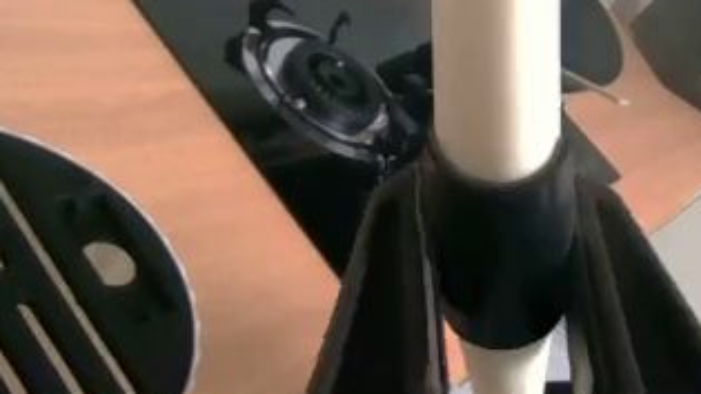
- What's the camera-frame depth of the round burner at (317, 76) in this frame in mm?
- roughly 746 millimetres
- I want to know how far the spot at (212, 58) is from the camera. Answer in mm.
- roughly 731 millimetres
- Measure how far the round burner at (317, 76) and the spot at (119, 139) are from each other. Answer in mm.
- roughly 228 millimetres
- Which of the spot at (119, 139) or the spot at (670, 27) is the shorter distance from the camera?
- the spot at (119, 139)
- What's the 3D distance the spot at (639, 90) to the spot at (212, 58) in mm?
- roughly 992 millimetres
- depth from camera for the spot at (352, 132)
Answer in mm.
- roughly 753 millimetres
